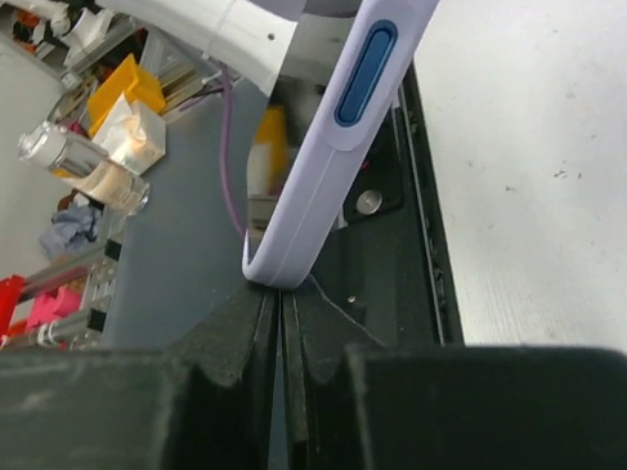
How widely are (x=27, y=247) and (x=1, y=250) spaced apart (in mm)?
129

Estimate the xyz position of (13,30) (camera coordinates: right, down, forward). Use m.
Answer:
(-1.726, -1.177, 2.752)

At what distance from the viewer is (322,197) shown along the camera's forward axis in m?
0.104

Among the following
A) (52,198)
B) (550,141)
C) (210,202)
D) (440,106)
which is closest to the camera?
(550,141)

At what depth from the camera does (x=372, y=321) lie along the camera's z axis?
486 millimetres

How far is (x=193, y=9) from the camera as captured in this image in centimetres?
43.2

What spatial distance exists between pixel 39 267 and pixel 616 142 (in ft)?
8.948

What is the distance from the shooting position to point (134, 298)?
74.2 cm

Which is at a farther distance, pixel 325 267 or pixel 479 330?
pixel 325 267

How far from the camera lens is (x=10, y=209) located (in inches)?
99.20

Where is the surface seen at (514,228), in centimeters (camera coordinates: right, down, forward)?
(17.2, -0.6, 44.2)

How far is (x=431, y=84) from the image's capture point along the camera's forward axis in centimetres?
57.3

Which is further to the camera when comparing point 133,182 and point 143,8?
point 133,182

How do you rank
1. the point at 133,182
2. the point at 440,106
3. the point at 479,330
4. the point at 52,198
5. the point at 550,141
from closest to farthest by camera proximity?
1. the point at 479,330
2. the point at 550,141
3. the point at 440,106
4. the point at 133,182
5. the point at 52,198

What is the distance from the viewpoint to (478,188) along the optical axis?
1.575 ft

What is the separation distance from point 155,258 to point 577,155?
571 mm

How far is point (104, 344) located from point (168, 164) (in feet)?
1.025

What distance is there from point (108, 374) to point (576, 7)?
0.595m

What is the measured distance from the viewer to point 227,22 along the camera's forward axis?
1.446 ft

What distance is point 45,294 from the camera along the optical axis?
2.968ft

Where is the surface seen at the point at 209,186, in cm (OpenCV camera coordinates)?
(-15.7, -7.4, 75.4)

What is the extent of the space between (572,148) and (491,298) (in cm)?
14.9

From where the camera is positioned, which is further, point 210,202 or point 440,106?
point 210,202
